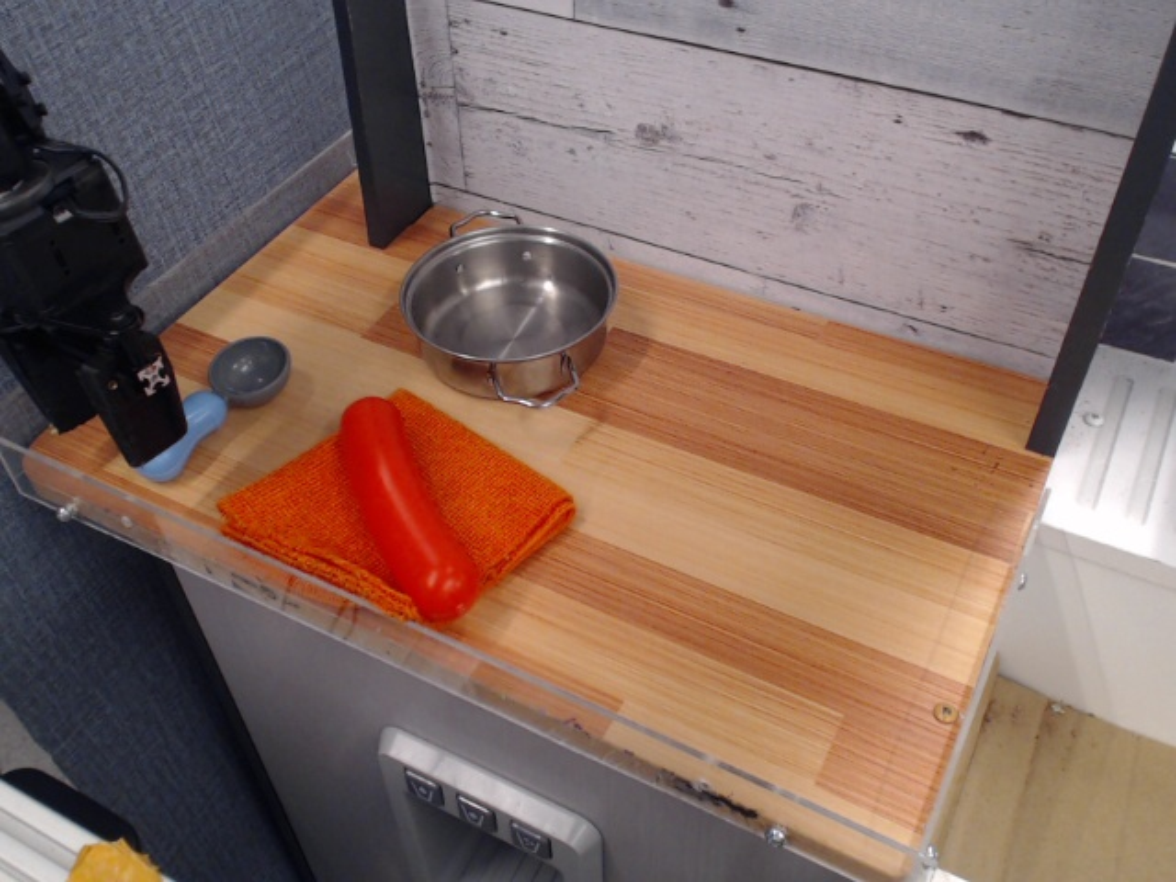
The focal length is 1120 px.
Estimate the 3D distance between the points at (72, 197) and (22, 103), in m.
0.035
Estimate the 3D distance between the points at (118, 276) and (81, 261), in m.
0.015
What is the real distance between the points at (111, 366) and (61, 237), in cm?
5.0
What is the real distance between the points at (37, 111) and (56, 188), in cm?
3.3
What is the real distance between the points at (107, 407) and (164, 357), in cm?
2.7
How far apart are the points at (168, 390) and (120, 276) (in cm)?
4.6
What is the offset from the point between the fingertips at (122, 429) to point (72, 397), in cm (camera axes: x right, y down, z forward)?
-2.4, -1.3, 0.7
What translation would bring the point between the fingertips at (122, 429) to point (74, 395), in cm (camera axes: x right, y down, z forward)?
-2.3, -1.4, 0.8
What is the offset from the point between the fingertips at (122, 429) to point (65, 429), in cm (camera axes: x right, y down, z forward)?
-2.7, 0.0, 0.8
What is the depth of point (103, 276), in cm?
41.9
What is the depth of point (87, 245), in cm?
41.1
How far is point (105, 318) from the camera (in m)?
0.397
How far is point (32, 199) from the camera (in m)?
0.384
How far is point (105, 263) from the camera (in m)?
0.418
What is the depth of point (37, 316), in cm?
40.7
